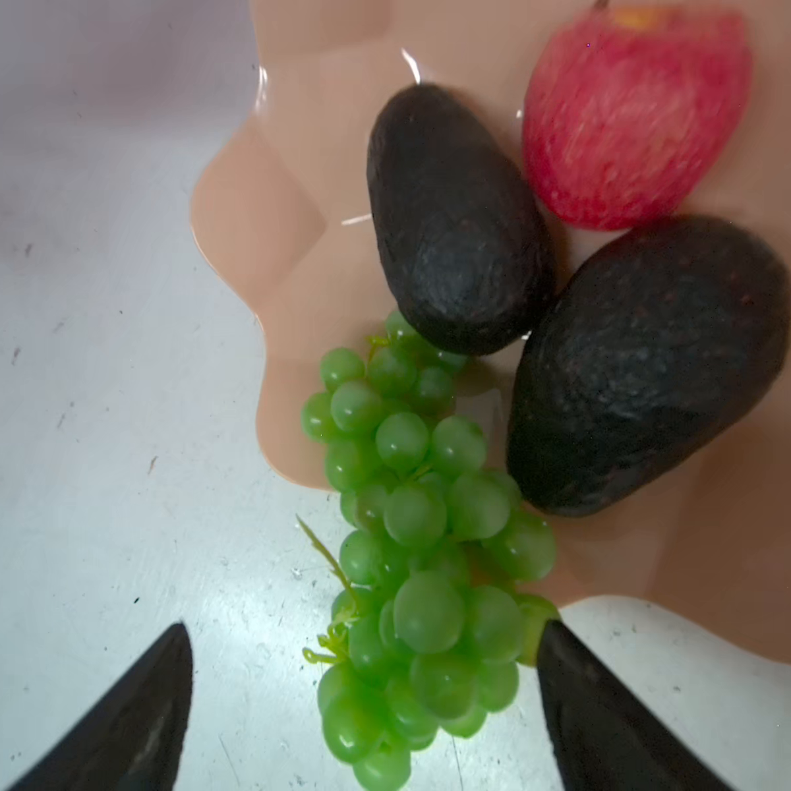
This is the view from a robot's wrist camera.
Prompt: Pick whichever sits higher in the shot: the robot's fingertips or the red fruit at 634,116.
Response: the red fruit at 634,116

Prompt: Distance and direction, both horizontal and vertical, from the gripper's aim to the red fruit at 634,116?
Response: right by 7.0 centimetres, then up by 9.6 centimetres

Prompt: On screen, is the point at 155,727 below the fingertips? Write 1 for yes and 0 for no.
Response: 1

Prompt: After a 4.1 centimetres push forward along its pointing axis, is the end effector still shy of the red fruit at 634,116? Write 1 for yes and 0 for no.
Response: 1

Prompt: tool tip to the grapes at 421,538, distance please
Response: 4.0 centimetres

